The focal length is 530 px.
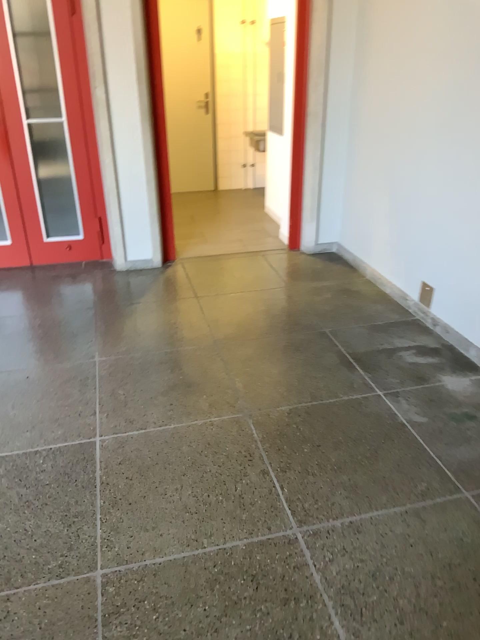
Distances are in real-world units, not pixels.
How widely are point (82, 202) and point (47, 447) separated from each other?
7.55 feet

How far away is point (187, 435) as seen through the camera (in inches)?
92.2

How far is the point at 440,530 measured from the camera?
6.07ft

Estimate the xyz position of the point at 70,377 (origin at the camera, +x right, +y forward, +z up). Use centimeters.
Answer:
(-88, 276, -33)

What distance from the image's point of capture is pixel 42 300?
3656 mm

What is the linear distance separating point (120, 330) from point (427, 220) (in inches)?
77.0

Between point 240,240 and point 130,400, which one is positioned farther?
point 240,240

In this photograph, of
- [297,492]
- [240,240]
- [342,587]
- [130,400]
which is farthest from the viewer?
[240,240]

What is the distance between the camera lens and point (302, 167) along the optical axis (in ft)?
13.8

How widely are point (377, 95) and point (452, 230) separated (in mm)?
1195

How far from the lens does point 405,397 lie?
2561mm

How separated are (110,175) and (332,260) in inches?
72.7

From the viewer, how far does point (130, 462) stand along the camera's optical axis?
2.18m

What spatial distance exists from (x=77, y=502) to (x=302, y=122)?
3.20 metres

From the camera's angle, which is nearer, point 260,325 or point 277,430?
point 277,430

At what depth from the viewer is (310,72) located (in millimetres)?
3955

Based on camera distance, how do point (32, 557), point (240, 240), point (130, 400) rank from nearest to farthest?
point (32, 557) < point (130, 400) < point (240, 240)

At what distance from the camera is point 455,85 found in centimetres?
277

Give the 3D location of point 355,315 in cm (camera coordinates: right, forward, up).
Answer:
(74, 338, -1)

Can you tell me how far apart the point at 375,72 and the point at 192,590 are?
10.8 feet

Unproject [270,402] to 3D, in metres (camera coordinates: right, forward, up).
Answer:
(0.15, 2.55, -0.43)

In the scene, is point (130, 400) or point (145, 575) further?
point (130, 400)

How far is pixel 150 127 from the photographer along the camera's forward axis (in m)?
3.77
